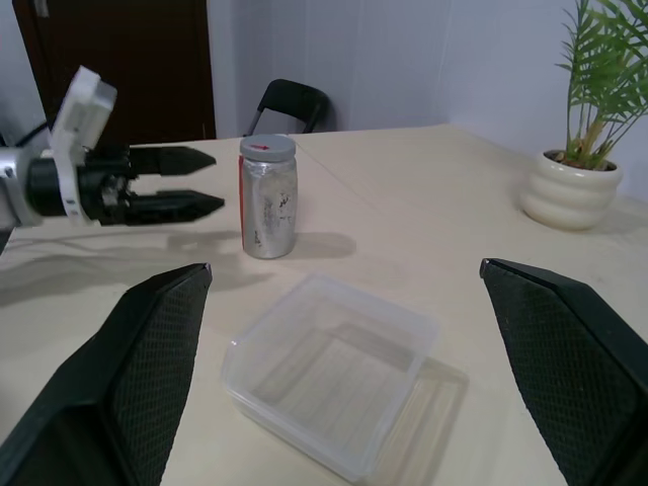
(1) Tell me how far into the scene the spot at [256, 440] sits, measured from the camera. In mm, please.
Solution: About 237 mm
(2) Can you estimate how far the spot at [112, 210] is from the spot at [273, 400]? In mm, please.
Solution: About 188 mm
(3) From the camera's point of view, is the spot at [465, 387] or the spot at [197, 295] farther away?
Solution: The spot at [465, 387]
